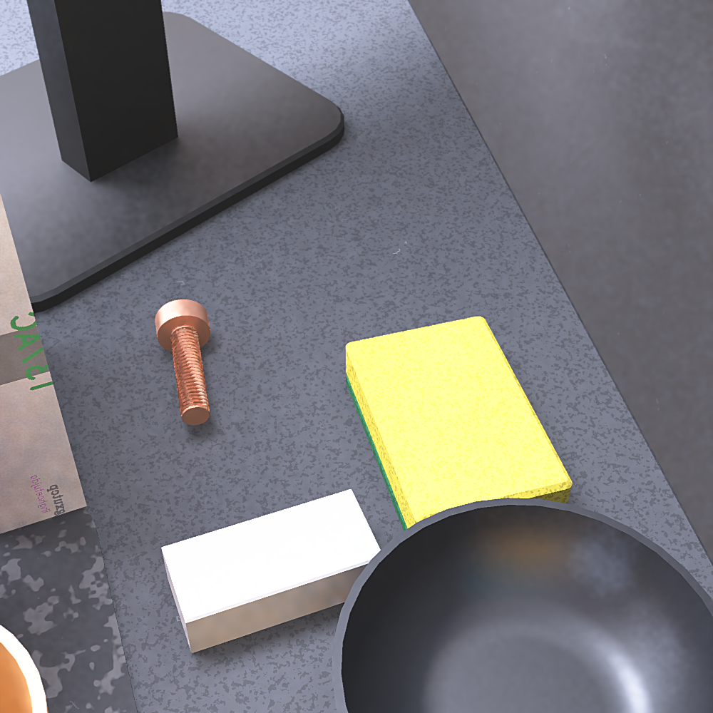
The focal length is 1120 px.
<question>Pick the farther one: the surface at (183, 80) or the bolt at (185, 344).</question>
<answer>the surface at (183, 80)</answer>
<question>The box at (268, 569) and the surface at (302, 147): which is further from the camera?</question>
<answer>The surface at (302, 147) is further.</answer>
<question>i need the depth for the sponge at (450, 421)
In cm, please.</question>
<answer>The depth is 43.0 centimetres.</answer>
<question>How far would I have to move to get from the box at (268, 569) to the bolt at (185, 344) in a straight line (cm)?</question>
<answer>Somewhere around 12.0 centimetres.</answer>
<question>Q: distance between the surface at (162, 599) and the sponge at (450, 421) (cm)?</question>
<answer>roughly 12.6 centimetres</answer>
<question>Between the surface at (162, 599) and the surface at (113, 190), what's closest to the camera?</question>
<answer>The surface at (162, 599) is closest.</answer>
